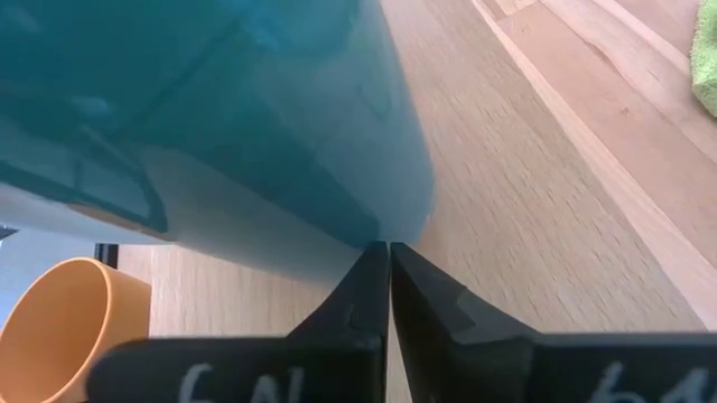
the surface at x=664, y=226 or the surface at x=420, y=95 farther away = The surface at x=664, y=226
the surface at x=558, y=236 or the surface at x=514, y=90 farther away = The surface at x=514, y=90
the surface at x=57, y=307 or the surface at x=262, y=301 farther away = The surface at x=57, y=307
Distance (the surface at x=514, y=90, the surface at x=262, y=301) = 5.6 inches
